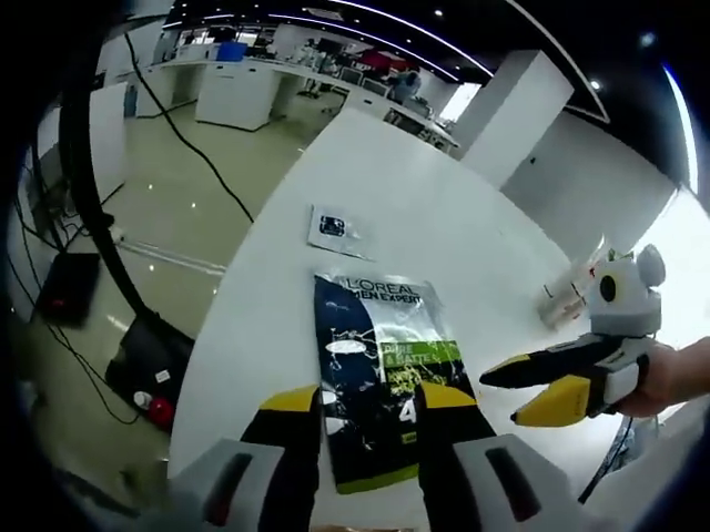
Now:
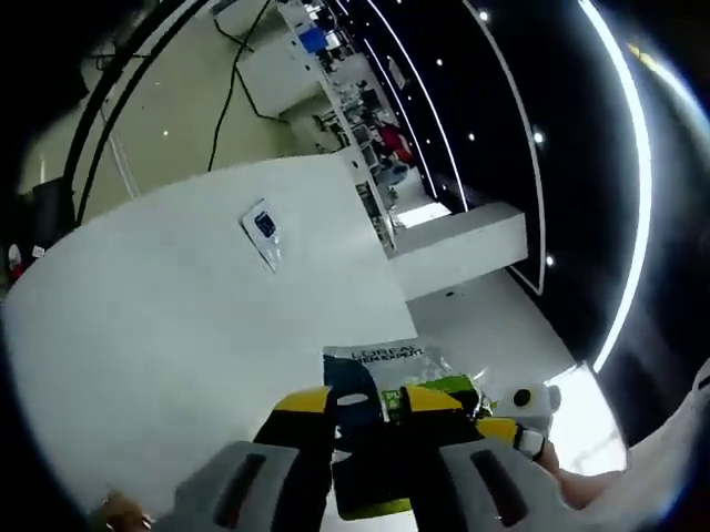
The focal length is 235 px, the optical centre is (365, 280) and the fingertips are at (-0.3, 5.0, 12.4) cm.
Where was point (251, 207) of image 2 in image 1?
[309, 224]
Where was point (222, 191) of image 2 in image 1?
[278, 223]
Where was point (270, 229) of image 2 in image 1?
[339, 227]
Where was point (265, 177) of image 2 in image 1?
[302, 184]
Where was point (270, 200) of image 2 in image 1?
[319, 202]
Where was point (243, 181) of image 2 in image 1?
[287, 202]
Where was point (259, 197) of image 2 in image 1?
[308, 208]
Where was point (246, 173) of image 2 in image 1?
[285, 191]
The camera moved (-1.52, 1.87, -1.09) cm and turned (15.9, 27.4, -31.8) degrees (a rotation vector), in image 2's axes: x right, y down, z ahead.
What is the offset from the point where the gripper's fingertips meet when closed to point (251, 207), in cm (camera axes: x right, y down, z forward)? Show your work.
Same point in image 1: (309, 224)
Lens distortion: too large to triangulate
Depth: about 18.1 cm
Right of the camera: about -10.0 cm
Down from the camera: about -6.4 cm
Offset = (right, down, depth) - fingertips = (-10.0, -6.4, 18.1) - (-0.3, 5.0, 12.4) = (-9.7, -11.4, 5.7) cm
If I closed now, would that point be between the fingertips? no
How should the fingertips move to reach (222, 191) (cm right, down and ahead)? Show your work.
Same point in image 1: (278, 223)
Lens distortion: too large to triangulate
Depth: about 14.6 cm
Right of the camera: about -10.9 cm
Down from the camera: about -6.9 cm
Offset = (right, down, depth) - fingertips = (-10.9, -6.9, 14.6) - (-0.3, 5.0, 12.4) = (-10.6, -11.9, 2.2) cm
If I closed now, would that point be between the fingertips? no
